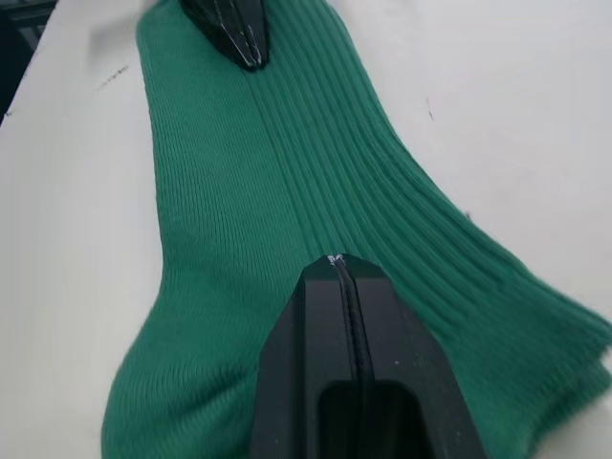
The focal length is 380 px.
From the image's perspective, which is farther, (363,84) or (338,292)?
(363,84)

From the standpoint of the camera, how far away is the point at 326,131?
120mm

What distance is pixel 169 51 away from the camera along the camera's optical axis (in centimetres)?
15.2

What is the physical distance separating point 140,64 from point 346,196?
0.357ft

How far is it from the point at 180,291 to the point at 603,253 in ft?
0.363

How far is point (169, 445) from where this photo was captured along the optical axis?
7.2 centimetres

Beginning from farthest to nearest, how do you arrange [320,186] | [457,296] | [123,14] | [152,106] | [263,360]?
[123,14]
[152,106]
[320,186]
[457,296]
[263,360]

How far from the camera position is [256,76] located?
0.141m

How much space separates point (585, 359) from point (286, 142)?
95 mm

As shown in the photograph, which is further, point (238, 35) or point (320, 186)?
point (238, 35)

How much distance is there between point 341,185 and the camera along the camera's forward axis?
11.0 cm

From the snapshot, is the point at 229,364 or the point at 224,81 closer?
the point at 229,364

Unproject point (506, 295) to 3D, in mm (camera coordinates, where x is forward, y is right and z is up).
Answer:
(82, 45, -14)

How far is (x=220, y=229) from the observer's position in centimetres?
10.5

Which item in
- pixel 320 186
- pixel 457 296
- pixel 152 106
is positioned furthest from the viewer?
pixel 152 106

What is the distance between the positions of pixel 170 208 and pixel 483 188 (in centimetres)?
9.2

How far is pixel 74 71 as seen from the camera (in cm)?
15.6

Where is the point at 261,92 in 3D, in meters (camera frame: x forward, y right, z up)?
(0.136, -0.015, 0.050)

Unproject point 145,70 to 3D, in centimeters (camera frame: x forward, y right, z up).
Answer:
(14.9, -6.3, 6.4)

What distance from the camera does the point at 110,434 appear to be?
0.255ft

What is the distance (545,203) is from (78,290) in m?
0.134

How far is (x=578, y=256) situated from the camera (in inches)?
3.73
